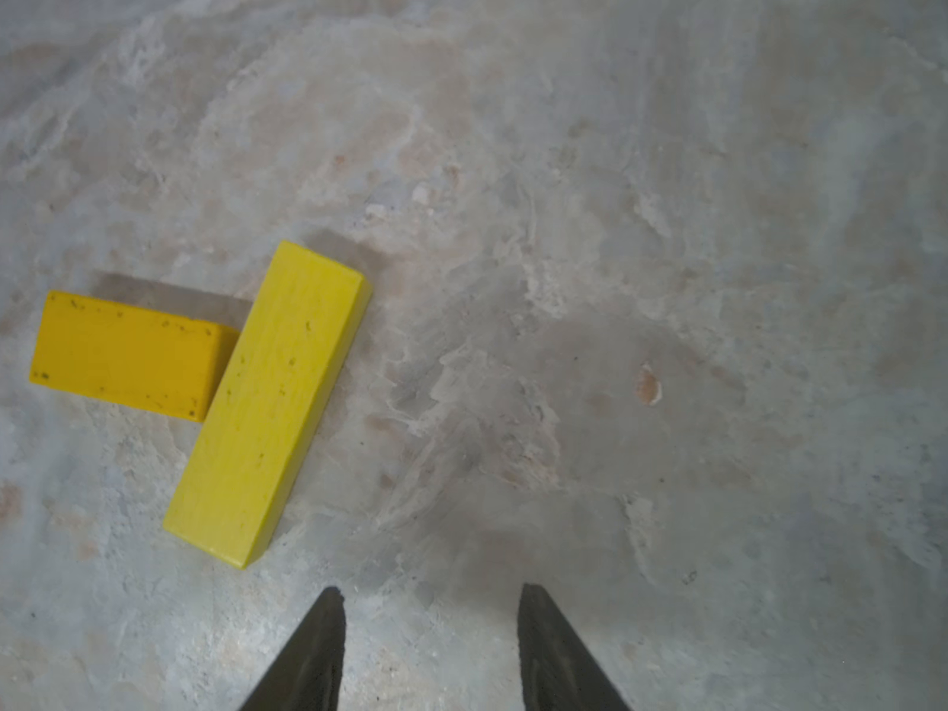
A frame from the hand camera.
the darker yellow block at 126,357 size along longest axis	6.2 centimetres
true distance the darker yellow block at 126,357 to the lemon-yellow block at 268,400	4.9 centimetres
